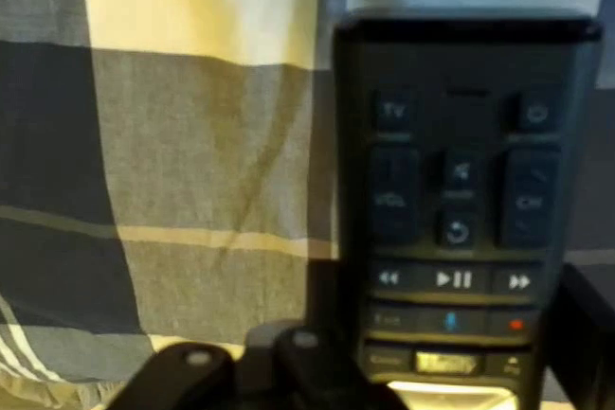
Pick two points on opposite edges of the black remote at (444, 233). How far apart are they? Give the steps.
Physical size ~ 4.6 cm
Edge pixels: (341, 233), (564, 235)
Size in pixels = sqrt((564 - 341)**2 + (235 - 233)**2) = 223 px
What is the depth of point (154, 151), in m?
0.24
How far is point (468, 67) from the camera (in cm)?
12.9
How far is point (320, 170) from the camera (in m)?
0.24
